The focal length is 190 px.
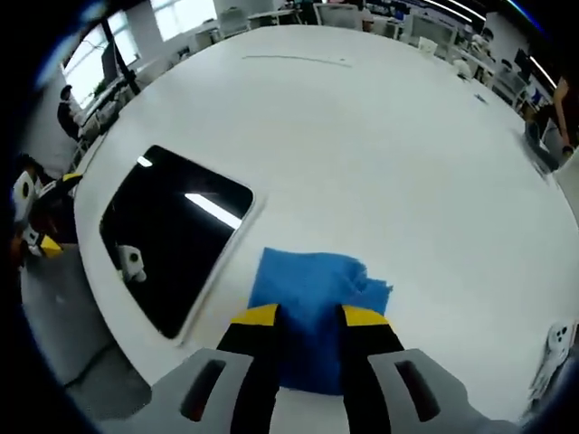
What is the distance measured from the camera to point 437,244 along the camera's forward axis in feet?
0.46

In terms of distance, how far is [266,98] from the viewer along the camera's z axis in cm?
23.6

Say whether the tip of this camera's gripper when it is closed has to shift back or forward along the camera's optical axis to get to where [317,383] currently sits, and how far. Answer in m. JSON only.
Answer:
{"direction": "back", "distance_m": 0.044}

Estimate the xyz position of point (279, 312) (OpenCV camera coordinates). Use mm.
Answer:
(-12, 54, 103)

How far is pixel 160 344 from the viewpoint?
11.3cm

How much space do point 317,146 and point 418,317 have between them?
186mm

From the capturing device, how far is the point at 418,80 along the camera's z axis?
10.92 inches

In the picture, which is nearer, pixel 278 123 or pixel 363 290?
pixel 363 290

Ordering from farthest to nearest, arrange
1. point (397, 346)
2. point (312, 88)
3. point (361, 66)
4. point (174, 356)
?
point (361, 66) > point (312, 88) > point (174, 356) > point (397, 346)

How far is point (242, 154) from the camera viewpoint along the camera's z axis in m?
0.19

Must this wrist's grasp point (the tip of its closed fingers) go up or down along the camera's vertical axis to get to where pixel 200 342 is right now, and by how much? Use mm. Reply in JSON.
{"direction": "down", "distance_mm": 44}

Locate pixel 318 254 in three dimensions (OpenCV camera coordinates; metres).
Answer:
(0.013, 0.023, 0.125)

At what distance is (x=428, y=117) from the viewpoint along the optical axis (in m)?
0.21

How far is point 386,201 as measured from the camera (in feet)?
0.52

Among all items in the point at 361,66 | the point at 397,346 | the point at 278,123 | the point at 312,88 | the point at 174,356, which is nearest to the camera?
the point at 397,346

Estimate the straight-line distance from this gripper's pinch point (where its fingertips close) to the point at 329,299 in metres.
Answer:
0.02

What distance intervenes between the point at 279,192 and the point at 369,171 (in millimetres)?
89

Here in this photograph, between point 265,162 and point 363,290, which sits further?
point 265,162

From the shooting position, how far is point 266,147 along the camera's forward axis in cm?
19.0

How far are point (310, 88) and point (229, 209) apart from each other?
227 millimetres

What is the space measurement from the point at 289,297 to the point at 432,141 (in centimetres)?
24.9

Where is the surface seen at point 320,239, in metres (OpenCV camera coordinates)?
(0.016, 0.015, 0.148)

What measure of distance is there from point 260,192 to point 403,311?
158 mm

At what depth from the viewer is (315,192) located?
0.17 meters

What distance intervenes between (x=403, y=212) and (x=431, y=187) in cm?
5.2

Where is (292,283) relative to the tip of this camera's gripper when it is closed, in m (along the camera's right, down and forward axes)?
(-0.016, -0.015, -0.012)

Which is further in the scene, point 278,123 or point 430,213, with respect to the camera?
point 278,123
